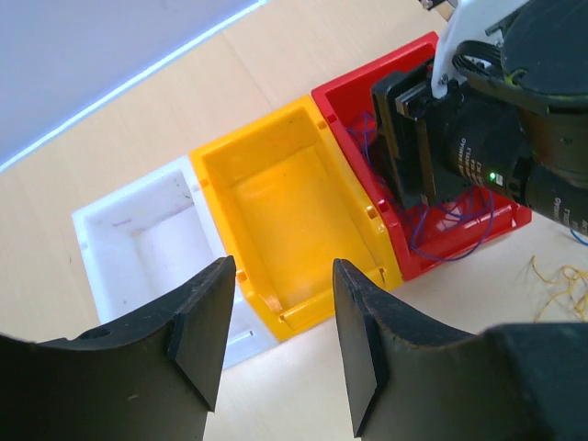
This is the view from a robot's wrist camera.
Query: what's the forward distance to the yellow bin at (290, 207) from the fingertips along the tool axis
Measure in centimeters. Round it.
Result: 17 cm from the fingertips.
